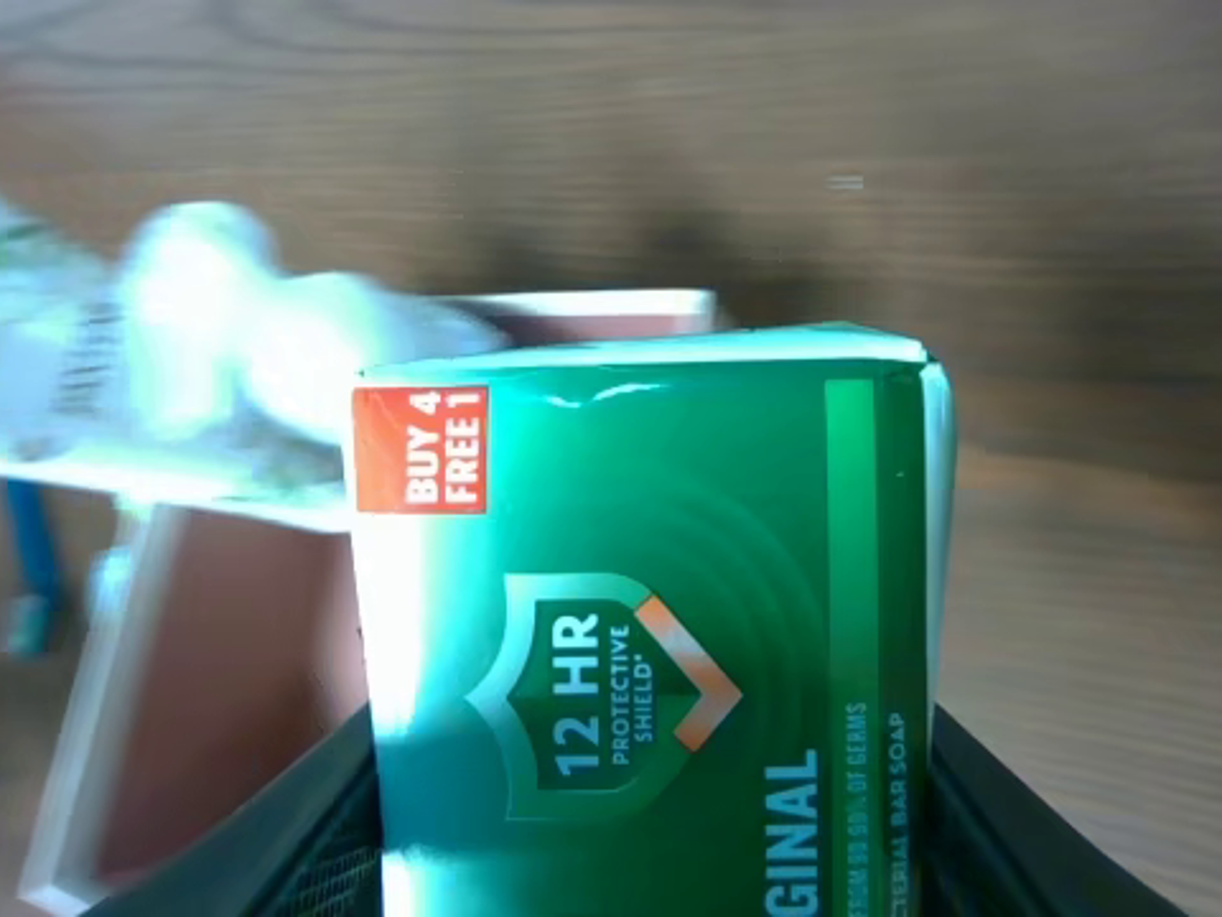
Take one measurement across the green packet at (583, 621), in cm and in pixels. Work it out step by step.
True span ≈ 4.8 cm
Edge pixels: (362, 621), (938, 621)
Span in the image = 938 - 362 = 576 px
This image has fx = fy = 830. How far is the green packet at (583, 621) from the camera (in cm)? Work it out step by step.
Distance from the camera = focal length · true span / span in the image = 830 · 4.8 / 576 = 6.9 cm
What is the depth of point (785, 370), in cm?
6.6
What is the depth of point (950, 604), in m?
0.254
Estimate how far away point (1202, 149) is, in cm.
25.9
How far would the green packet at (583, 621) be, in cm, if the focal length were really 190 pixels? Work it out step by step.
Distance from the camera = focal length · true span / span in the image = 190 · 4.8 / 576 = 1.6 cm
